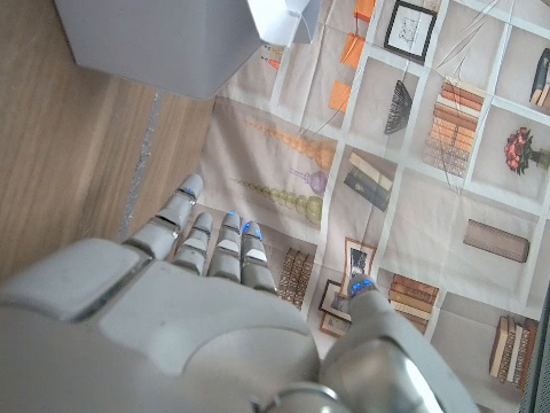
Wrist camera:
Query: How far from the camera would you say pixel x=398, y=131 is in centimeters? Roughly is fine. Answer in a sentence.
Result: It's about 57 cm away.
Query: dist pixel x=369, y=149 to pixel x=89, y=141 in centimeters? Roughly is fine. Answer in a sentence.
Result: That's roughly 52 cm.
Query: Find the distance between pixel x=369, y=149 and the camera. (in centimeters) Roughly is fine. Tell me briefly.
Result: Looks like 57 cm.
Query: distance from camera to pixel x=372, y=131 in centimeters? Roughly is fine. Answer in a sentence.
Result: It's roughly 57 cm from the lens.
